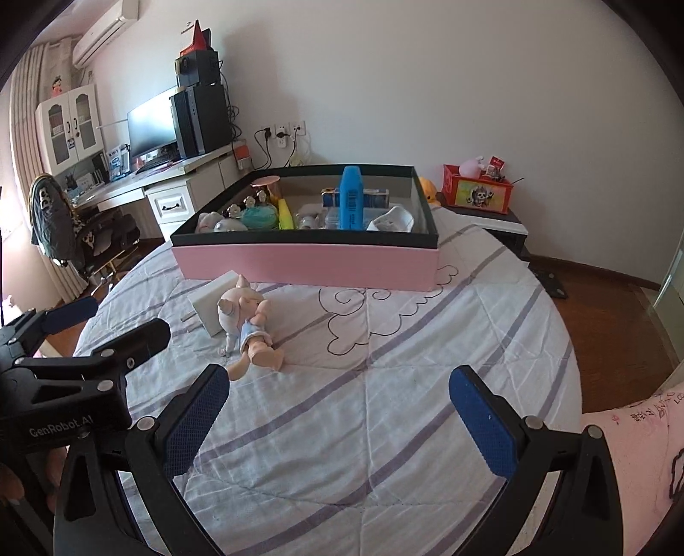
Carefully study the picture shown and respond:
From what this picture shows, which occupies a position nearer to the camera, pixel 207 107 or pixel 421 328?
pixel 421 328

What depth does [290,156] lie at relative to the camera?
130.9 cm

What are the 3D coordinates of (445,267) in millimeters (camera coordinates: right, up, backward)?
(117, 27, -267)

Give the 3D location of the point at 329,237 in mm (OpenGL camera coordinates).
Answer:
(-7, 48, -225)

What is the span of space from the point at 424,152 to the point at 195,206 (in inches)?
45.82

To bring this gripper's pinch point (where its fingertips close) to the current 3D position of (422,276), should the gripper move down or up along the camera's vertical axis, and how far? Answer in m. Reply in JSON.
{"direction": "up", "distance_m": 0.052}

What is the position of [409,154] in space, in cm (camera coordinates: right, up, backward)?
(38.3, 73.0, -121.8)

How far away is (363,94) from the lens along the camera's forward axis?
3.431 feet

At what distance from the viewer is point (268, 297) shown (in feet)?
0.83

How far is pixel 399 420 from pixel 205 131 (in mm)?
1396

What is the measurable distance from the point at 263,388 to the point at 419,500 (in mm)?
129

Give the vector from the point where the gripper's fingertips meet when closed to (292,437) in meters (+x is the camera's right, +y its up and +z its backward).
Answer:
(-0.029, -0.054, -0.018)

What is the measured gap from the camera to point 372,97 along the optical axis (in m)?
1.05

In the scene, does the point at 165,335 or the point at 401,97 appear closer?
the point at 165,335

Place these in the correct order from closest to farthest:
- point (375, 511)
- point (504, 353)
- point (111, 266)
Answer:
point (375, 511)
point (504, 353)
point (111, 266)

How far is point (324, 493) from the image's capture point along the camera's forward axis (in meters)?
0.12

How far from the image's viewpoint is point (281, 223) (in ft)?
1.05

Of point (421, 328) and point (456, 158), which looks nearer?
point (421, 328)

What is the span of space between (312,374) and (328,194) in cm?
21.1

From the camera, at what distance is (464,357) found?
0.592ft

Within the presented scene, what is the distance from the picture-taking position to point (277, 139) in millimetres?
1257

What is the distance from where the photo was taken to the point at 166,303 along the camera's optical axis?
251 mm

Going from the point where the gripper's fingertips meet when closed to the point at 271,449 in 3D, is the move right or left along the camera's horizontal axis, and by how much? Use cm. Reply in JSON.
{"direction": "left", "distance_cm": 4.2}

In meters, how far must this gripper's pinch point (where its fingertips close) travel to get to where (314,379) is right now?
0.06

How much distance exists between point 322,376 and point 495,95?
60.13 inches

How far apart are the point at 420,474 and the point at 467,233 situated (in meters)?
0.30

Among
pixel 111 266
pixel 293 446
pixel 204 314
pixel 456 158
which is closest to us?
pixel 293 446
